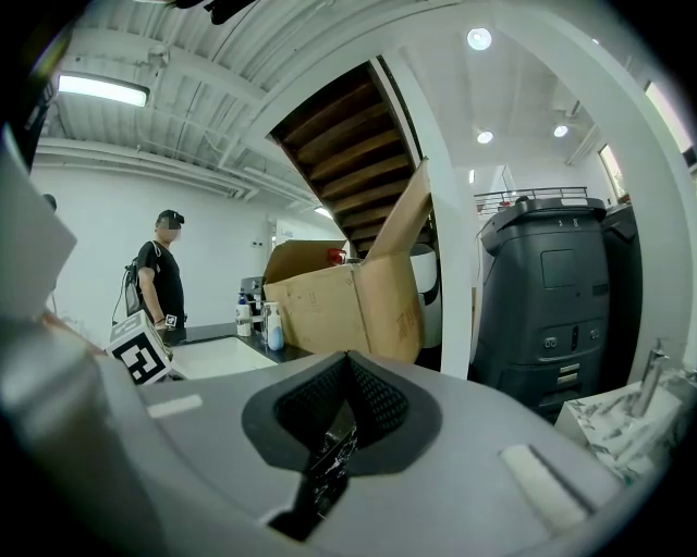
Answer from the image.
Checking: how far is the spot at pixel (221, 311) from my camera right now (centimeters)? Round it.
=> 213 cm
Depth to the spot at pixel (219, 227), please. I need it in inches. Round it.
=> 84 in
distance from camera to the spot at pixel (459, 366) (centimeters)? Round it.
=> 45 cm
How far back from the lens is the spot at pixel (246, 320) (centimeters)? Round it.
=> 54 cm
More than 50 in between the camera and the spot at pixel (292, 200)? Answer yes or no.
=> yes
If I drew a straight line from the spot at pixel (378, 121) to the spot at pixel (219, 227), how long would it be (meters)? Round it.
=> 2.56 m
